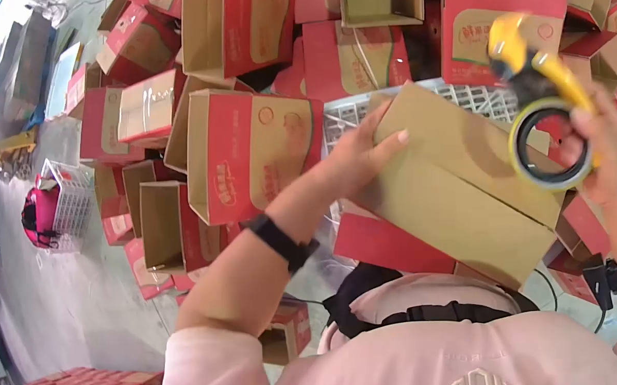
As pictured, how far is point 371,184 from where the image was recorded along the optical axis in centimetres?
37.4

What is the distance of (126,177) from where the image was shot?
1051mm

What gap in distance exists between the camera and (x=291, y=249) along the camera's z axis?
13.21 inches

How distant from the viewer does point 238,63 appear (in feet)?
2.371

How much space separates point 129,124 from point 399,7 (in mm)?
904

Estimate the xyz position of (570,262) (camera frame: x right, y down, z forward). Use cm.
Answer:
(101.7, 31.9, 92.4)

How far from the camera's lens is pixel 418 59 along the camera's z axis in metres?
0.984

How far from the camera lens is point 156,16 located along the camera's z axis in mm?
955

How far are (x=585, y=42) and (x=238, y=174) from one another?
3.148 ft

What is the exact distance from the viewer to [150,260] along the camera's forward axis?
899 millimetres

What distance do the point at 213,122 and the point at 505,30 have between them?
19.98 inches

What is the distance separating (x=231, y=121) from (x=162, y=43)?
0.757 meters

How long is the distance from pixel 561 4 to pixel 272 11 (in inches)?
27.78

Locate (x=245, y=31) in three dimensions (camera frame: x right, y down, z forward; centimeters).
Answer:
(-17.2, -38.7, 70.4)

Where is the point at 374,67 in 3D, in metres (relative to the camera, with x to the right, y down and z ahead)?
(0.162, -0.322, 0.755)

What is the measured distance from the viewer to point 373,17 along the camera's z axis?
0.773m

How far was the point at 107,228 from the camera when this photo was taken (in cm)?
143.7
